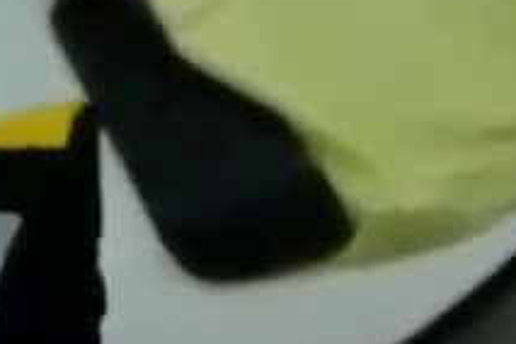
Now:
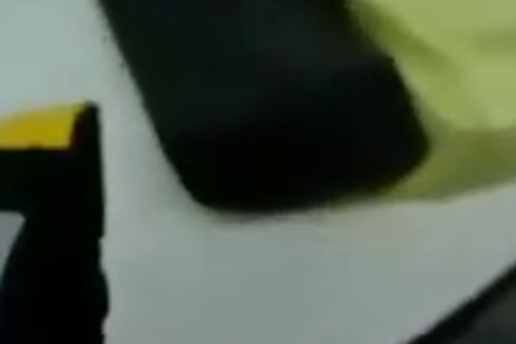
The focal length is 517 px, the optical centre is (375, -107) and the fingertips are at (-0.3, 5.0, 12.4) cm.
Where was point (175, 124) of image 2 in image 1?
[168, 219]
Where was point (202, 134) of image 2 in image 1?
[188, 223]
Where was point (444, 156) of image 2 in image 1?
[367, 235]
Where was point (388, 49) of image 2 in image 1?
[319, 161]
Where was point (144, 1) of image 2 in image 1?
[139, 134]
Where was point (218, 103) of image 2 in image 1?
[199, 202]
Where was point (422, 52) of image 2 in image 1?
[349, 158]
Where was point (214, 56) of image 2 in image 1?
[191, 172]
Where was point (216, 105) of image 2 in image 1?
[199, 204]
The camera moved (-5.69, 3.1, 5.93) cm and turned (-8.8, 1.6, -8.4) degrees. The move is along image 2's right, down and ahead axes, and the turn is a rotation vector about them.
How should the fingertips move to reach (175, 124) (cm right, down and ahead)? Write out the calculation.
Same point in image 1: (168, 219)
Lens distortion: too large to triangulate
Depth ≈ 14.6 cm
Right of the camera ≈ -6.5 cm
Down from the camera ≈ 7.5 cm
From the fingertips = (right, down, depth) − fingertips = (-6.5, 7.5, 14.6) − (-0.3, 5.0, 12.4) = (-6.2, 2.5, 2.2) cm
Would the fingertips close on that exact spot? no
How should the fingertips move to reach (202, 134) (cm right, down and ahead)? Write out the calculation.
Same point in image 1: (188, 223)
Lens distortion: too large to triangulate
Depth ≈ 14.6 cm
Right of the camera ≈ -5.6 cm
Down from the camera ≈ 7.7 cm
From the fingertips = (right, down, depth) − fingertips = (-5.6, 7.7, 14.6) − (-0.3, 5.0, 12.4) = (-5.3, 2.7, 2.2) cm
Would the fingertips close on that exact spot? no
